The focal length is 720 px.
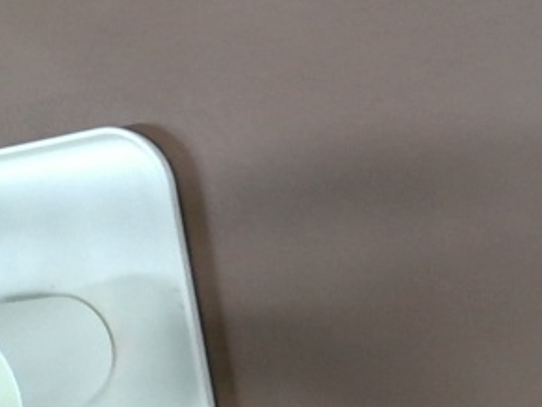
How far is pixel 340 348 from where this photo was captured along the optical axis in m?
0.336

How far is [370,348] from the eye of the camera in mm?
330

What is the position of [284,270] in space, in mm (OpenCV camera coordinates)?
(7, 32, 343)

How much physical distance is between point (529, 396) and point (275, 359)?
0.119 m

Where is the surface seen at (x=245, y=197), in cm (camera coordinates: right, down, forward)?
(-1.2, -0.3, 34.6)

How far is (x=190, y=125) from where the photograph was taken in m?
0.353

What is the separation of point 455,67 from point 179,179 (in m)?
0.143

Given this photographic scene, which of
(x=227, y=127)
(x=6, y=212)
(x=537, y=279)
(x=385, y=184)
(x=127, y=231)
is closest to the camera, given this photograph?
(x=537, y=279)

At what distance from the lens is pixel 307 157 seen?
1.090ft

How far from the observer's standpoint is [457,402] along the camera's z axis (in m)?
0.317

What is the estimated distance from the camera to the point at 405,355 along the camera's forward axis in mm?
324

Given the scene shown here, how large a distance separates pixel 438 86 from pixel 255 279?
0.411ft

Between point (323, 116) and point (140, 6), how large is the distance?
4.29 inches

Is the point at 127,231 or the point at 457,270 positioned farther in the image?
the point at 127,231

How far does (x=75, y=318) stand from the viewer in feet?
1.187

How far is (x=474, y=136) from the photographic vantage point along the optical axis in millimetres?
303

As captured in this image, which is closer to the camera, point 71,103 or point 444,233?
point 444,233

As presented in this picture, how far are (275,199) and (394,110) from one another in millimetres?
70

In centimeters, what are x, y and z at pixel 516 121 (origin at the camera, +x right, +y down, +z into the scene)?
(10.3, -3.4, 29.6)

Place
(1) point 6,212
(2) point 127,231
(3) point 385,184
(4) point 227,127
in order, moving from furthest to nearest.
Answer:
(1) point 6,212, (2) point 127,231, (4) point 227,127, (3) point 385,184

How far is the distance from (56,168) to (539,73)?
0.796 ft

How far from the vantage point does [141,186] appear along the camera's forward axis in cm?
36.2

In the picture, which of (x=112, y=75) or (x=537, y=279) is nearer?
(x=537, y=279)
